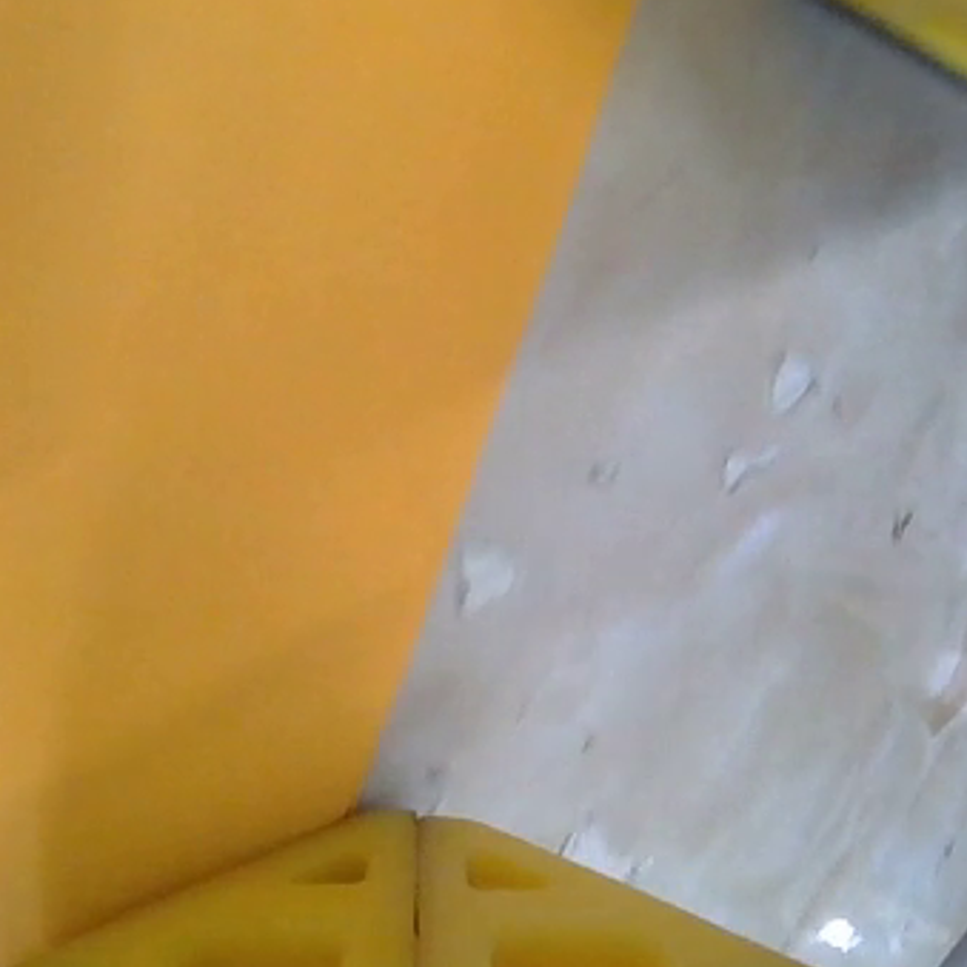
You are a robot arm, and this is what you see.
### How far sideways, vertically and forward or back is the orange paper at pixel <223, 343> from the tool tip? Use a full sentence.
Seen from the gripper's frame, the fingertips reach the orange paper at pixel <223, 343> by moving 1.2cm left, 4.8cm up and 0.2cm back.

